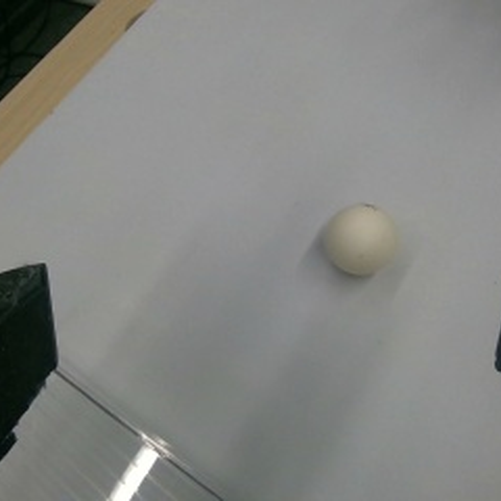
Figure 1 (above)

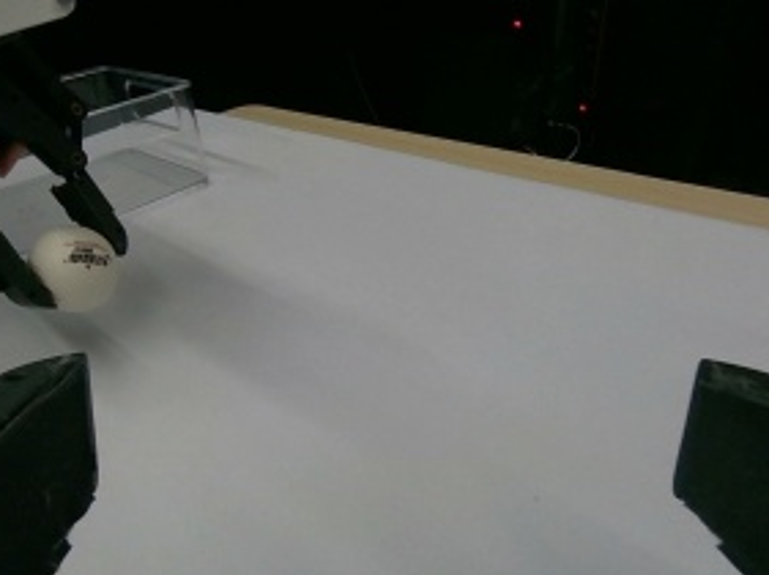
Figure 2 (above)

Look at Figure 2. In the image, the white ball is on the left.
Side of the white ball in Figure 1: right.
